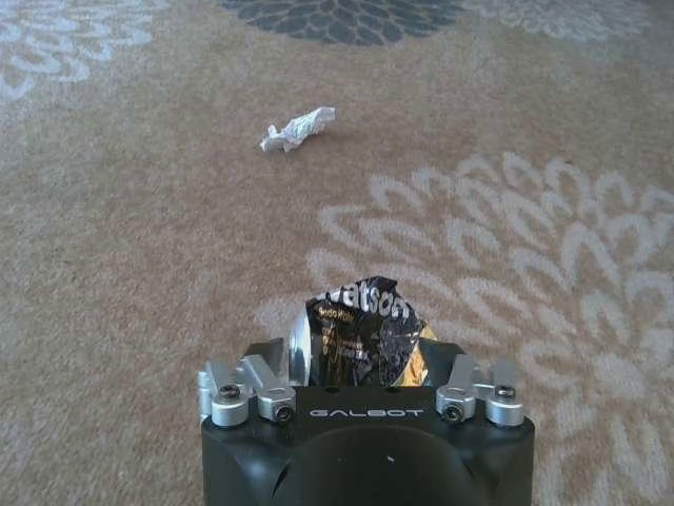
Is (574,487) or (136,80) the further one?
(136,80)

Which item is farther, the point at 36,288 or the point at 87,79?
the point at 87,79

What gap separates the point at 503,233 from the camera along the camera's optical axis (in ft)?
1.072

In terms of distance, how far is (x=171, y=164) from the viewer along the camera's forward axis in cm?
34.8

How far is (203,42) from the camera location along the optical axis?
1.582 feet

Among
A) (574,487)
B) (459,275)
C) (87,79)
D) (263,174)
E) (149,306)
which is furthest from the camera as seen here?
(87,79)

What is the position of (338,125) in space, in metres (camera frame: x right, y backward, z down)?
(0.007, -0.399, -0.126)

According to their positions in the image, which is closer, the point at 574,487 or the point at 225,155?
the point at 574,487

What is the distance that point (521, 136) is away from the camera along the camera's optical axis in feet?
1.348

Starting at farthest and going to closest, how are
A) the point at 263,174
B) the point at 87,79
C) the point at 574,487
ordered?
the point at 87,79 > the point at 263,174 > the point at 574,487

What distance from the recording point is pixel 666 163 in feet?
1.310

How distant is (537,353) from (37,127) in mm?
445

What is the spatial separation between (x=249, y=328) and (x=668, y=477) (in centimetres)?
24.9

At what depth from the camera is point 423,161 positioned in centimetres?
37.5

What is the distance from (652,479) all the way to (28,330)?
0.365 metres

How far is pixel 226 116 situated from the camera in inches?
15.59

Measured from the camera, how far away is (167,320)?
0.258 m

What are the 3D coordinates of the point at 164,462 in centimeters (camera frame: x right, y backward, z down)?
(-8.5, -20.9, 10.6)

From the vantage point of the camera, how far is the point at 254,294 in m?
0.275

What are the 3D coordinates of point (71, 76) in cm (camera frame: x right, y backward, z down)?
(-26.7, -41.9, -18.4)

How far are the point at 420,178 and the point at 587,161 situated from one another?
174mm

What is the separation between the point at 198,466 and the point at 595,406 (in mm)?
230

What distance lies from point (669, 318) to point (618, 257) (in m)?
0.055
